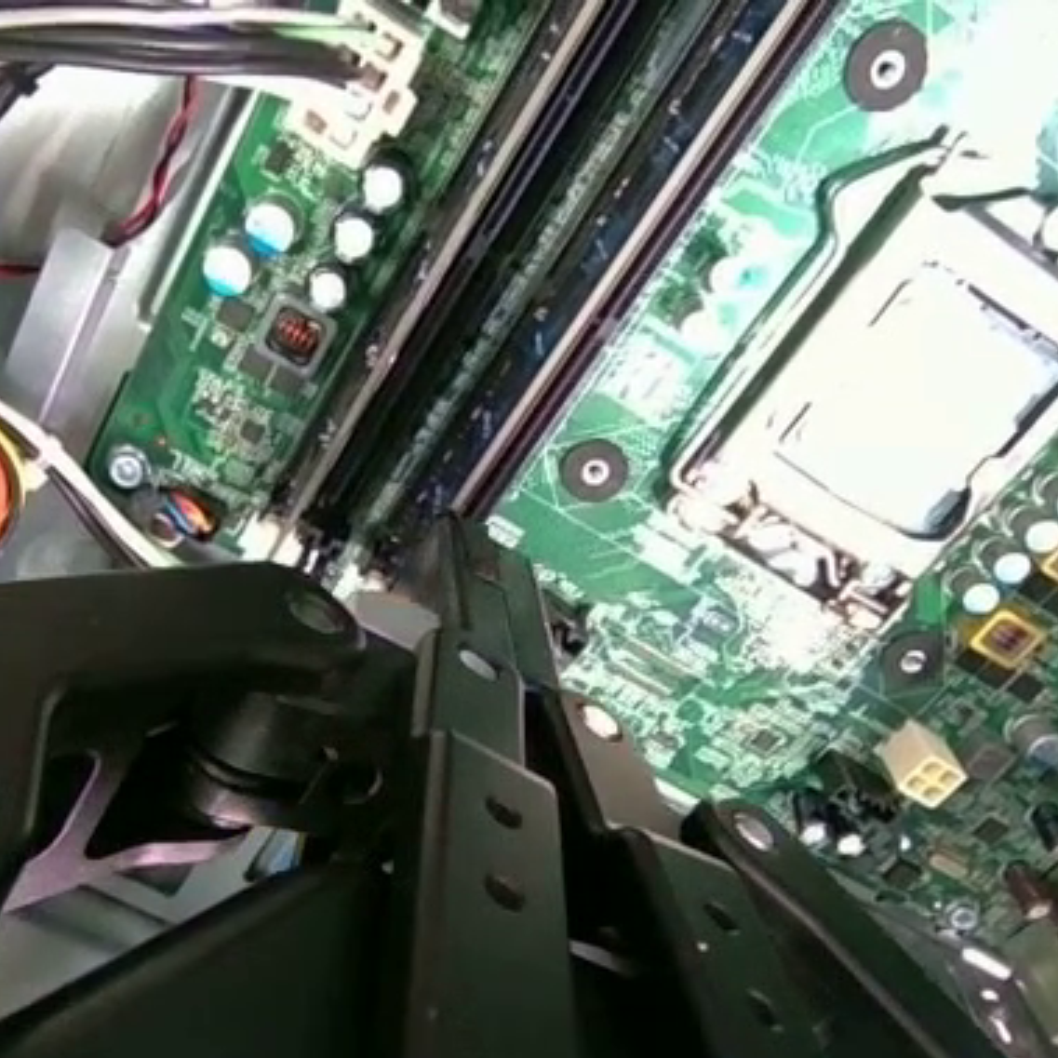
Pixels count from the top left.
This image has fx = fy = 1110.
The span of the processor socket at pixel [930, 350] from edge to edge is 0.052 m.
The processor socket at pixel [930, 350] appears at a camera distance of 0.180 m.
